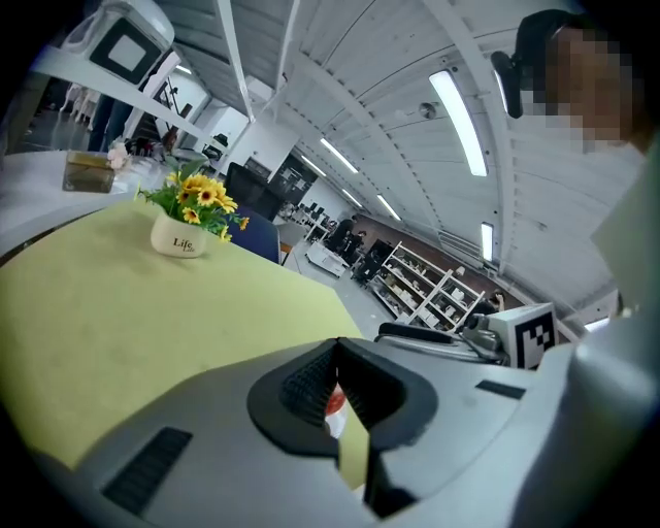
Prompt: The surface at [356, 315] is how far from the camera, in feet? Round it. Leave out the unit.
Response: 9

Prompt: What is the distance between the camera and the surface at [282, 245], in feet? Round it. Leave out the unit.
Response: 6

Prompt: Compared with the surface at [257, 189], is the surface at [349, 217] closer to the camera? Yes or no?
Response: no

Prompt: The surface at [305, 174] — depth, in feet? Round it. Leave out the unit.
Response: 16

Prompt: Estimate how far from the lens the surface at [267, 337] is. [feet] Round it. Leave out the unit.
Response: 1

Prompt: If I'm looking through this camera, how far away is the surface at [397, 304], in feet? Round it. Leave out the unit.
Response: 14

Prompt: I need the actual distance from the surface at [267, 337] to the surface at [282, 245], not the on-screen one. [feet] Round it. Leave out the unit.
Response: 5

